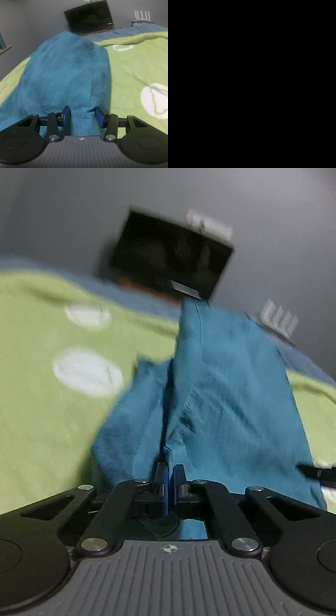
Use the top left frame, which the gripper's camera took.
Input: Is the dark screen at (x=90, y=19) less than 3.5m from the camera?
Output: Yes.
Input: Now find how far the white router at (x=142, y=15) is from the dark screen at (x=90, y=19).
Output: ~0.99m.
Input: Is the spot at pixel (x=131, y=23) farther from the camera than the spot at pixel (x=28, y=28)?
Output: No.
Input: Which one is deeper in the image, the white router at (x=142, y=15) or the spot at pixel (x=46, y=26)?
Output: The spot at pixel (x=46, y=26).
